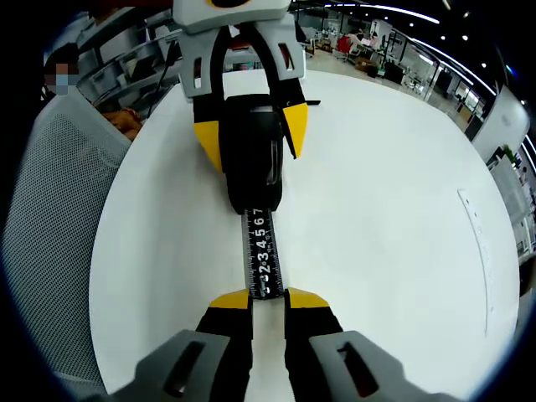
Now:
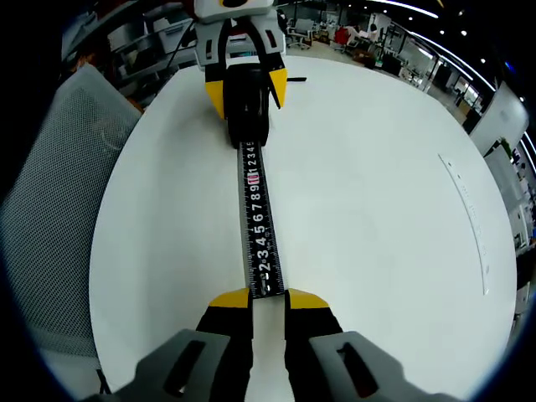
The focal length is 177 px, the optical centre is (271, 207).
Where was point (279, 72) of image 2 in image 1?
[296, 109]
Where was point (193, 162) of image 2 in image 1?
[188, 231]
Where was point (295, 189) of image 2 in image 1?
[313, 276]
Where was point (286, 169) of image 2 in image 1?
[303, 247]
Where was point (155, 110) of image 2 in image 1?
[144, 139]
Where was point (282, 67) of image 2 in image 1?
[301, 101]
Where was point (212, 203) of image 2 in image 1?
[214, 292]
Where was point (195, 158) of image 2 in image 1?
[189, 225]
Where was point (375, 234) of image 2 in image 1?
[394, 315]
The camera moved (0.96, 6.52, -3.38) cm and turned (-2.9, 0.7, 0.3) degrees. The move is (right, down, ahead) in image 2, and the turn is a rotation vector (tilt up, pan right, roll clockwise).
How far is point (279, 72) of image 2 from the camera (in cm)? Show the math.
In image 1: (296, 109)
Lens distortion: too large to triangulate
Depth ≈ 15.3 cm
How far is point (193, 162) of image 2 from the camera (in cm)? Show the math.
In image 1: (188, 231)
Lens distortion: too large to triangulate
Depth ≈ 18.2 cm
